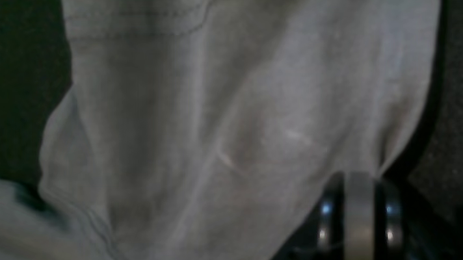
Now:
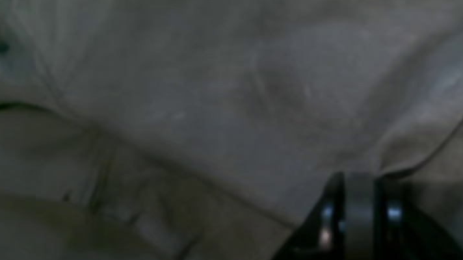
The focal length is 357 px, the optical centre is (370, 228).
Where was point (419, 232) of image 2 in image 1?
on the gripper
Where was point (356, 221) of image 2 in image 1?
moved
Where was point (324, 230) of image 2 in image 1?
on the gripper
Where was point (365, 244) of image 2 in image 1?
moved
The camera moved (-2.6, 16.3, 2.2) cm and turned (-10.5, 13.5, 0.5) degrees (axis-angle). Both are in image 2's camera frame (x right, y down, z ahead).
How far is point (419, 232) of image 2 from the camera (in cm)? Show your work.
Match in image 1: it moves with the camera, so can't triangulate
Depth ≈ 8.5 cm
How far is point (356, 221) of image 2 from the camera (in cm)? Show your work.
Match in image 1: it moved, so can't triangulate
Depth ≈ 8.8 cm
